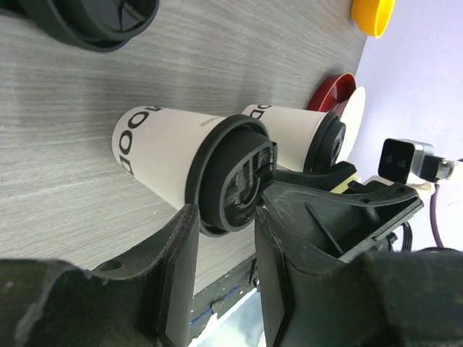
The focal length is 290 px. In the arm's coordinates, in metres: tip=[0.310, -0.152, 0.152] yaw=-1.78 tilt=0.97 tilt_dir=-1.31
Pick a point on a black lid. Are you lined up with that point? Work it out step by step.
Black lid: pixel (100, 25)
Spot straight below the gripper: (87, 147)
Error right in the image ≈ 0.000 m
Error up in the image ≈ 0.086 m
Image right, in the arm's axes = (cos(yaw), sin(yaw)) = (cos(-1.78), sin(-1.78)) = (-0.208, -0.978)
Image up, in the arm's axes = (-sin(yaw), cos(yaw)) = (0.978, -0.208)
Move = error right × image right + error up × image up = 0.000 × (-0.208, -0.978) + 0.086 × (0.978, -0.208) = (0.084, -0.018) m
New position = tip + move = (0.310, -0.152) + (0.084, -0.018) = (0.394, -0.170) m
Length of the move = √(0.084² + (-0.018)²) = 0.086 m
Lined up (within 0.02 m)? 0.086 ≥ 0.02, so no
